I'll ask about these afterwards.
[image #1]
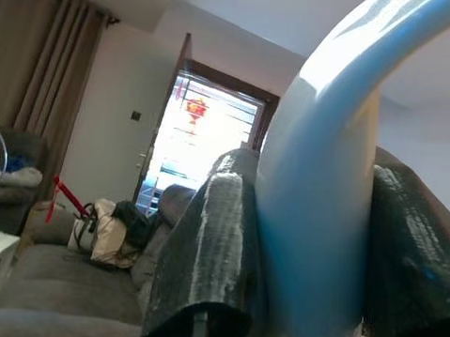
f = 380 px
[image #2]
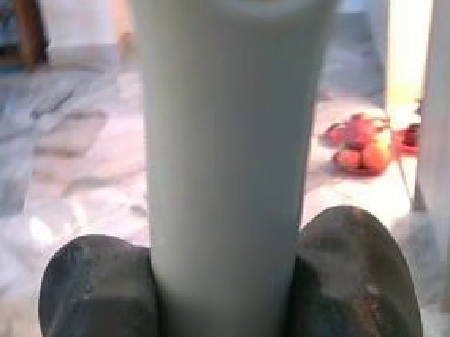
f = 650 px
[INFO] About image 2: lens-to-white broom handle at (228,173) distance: 3 inches
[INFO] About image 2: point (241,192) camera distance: 3 inches
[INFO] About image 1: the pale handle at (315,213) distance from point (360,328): 1 inch
